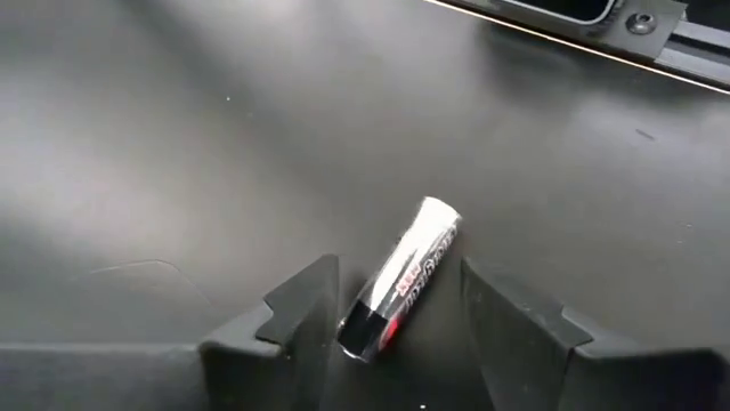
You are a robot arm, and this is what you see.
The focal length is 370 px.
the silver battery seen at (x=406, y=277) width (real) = 1.3 cm
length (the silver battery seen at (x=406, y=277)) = 5.1 cm
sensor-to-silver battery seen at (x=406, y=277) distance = 10.2 cm
